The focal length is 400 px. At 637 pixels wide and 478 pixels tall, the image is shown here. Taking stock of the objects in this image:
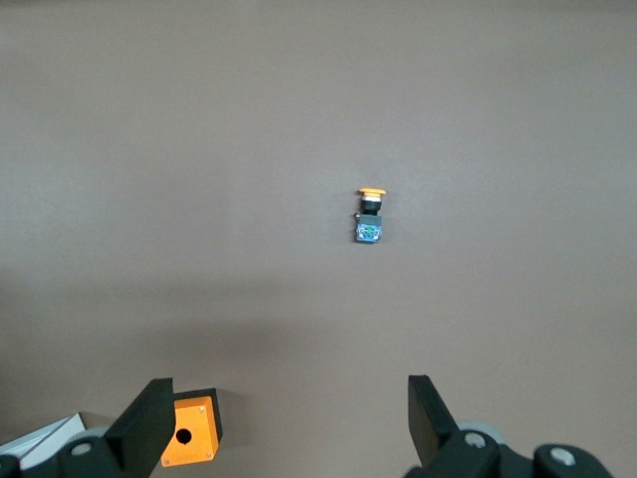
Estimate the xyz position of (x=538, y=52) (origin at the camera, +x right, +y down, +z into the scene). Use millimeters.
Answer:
(333, -282, 597)

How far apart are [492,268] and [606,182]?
220 millimetres

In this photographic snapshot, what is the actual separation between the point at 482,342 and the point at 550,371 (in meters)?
0.117

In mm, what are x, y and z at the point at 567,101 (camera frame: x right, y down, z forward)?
(378, -210, 600)

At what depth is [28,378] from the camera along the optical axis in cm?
60.0

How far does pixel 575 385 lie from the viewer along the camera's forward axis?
61.4 cm

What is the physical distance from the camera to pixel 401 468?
0.614m

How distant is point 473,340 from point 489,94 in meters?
0.376

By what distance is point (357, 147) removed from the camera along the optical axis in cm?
59.8

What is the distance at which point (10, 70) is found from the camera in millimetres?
587

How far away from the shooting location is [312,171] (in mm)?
598

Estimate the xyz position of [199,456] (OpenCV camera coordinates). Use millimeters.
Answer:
(-164, 300, 543)

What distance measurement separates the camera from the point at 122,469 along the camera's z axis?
0.110 m

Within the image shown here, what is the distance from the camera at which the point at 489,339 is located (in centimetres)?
61.0

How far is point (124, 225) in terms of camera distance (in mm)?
596

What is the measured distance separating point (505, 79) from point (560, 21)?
0.120m

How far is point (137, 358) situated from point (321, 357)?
0.920 ft

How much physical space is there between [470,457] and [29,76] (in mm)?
741
